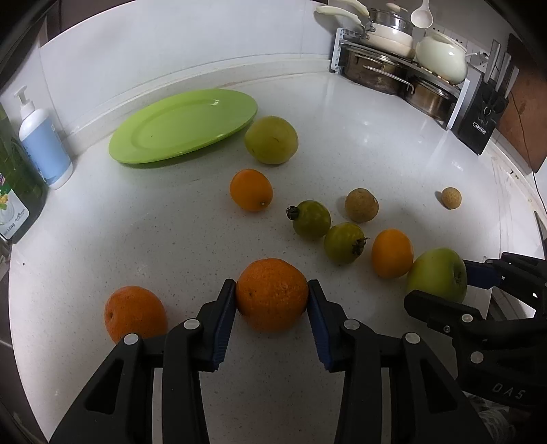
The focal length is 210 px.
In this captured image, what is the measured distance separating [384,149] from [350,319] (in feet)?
0.85

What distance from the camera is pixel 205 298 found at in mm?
130

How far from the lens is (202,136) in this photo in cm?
23.0

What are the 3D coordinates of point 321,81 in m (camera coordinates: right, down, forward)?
(0.128, -0.384, 0.424)

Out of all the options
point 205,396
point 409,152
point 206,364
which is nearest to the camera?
point 206,364

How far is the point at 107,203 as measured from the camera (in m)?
0.18

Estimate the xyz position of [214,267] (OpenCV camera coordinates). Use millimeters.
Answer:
(-40, 25, 144)

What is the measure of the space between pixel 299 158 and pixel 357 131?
12.9 cm

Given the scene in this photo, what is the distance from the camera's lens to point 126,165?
211 mm

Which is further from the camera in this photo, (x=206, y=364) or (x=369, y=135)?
(x=369, y=135)

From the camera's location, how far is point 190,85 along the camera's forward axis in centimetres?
31.8

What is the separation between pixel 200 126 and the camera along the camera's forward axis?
0.25 meters

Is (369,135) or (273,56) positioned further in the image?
(273,56)

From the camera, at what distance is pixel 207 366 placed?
6.4 centimetres

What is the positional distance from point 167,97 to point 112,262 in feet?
1.09

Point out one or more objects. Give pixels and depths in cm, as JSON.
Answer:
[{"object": "big yellow-green round fruit", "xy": [271, 139], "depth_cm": 17.3}, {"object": "bench", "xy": [393, 143], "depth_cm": 25.9}]

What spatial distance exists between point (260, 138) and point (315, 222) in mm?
93

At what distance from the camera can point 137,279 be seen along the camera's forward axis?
0.13m
